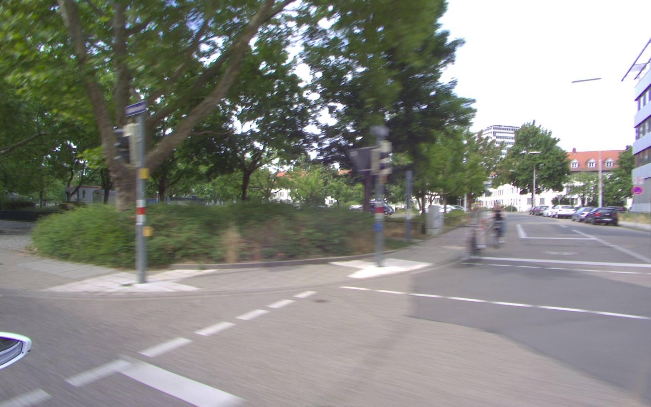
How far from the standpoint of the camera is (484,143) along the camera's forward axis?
151 ft

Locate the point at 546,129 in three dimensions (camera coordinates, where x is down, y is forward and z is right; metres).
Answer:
(-15.93, 69.05, 45.78)

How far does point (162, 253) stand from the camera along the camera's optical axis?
816 cm

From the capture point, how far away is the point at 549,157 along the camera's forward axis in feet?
221

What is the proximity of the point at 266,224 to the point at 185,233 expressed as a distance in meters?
2.46

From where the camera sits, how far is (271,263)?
8.51m

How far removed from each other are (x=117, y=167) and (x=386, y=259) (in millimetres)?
7827

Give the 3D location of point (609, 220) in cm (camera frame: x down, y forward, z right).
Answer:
(85, 2684, 2290)

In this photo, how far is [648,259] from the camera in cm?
986

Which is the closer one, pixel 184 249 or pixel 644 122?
pixel 184 249

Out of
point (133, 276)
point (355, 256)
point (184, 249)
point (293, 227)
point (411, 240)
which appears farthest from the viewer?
point (411, 240)

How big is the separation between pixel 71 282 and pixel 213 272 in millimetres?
2830

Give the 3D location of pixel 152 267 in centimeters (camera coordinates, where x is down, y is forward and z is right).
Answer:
(134, 810, -422)

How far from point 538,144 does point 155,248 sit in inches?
3111

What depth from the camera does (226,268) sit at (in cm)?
816

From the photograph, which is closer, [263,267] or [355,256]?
[263,267]

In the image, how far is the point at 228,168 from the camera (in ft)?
67.3

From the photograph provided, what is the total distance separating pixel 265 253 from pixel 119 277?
3268 mm

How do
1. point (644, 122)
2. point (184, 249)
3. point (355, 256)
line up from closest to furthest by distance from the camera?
point (184, 249) < point (355, 256) < point (644, 122)

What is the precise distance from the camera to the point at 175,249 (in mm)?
8338

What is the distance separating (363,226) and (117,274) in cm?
715

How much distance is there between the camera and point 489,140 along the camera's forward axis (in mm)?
45800
